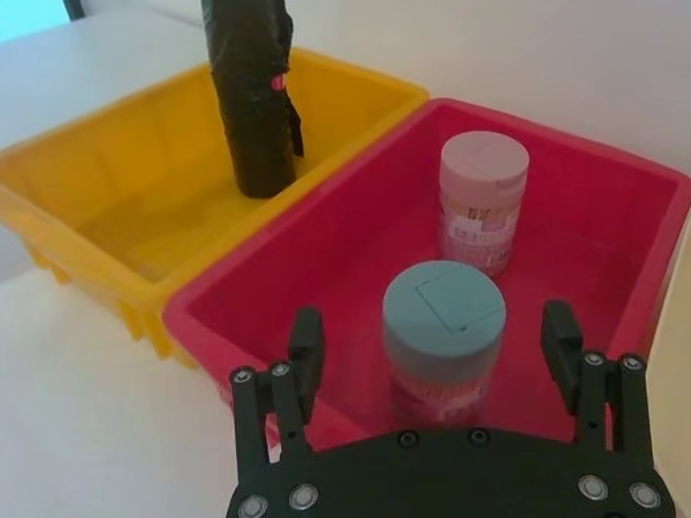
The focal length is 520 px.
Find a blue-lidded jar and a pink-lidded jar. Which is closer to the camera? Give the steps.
Blue-lidded jar: pixel (442, 339), depth ≈ 19.8 cm
Pink-lidded jar: pixel (484, 202), depth ≈ 28.6 cm
Comparison: 19.8 < 28.6
Answer: blue-lidded jar
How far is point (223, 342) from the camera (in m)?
0.212
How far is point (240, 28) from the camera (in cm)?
30.4
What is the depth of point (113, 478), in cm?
23.9
